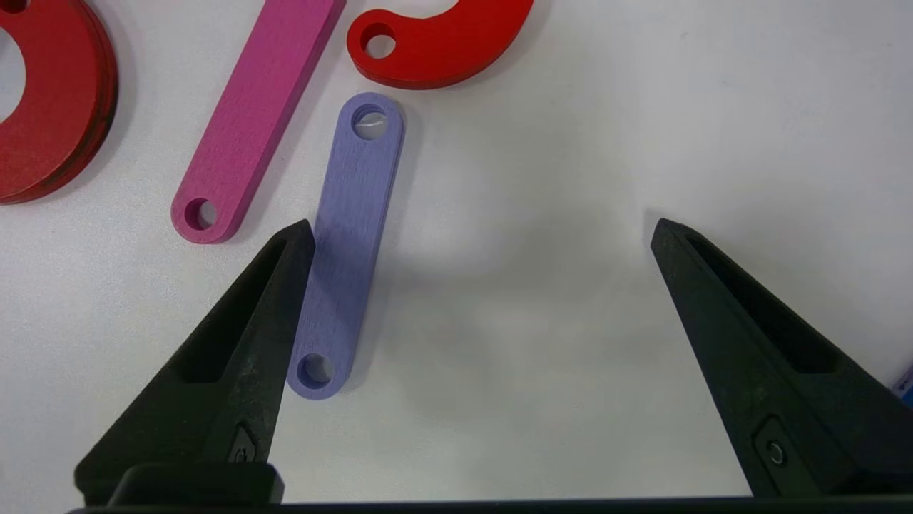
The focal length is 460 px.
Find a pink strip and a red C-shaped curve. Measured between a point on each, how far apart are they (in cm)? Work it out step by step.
Pink strip: at (289, 34), depth ≈ 13.1 cm
Red C-shaped curve: at (454, 41), depth ≈ 13.2 cm
Offset in the image plane ≈ 4.7 cm
Depth offset = 13.2 − 13.1 = 0.1 cm
Distance = √(offset in the image plane² + depth offset²) = √(4.7² + 0.1²) = 4.7 cm
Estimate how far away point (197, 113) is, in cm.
13.6
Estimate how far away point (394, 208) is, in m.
0.135
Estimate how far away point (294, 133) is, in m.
0.136
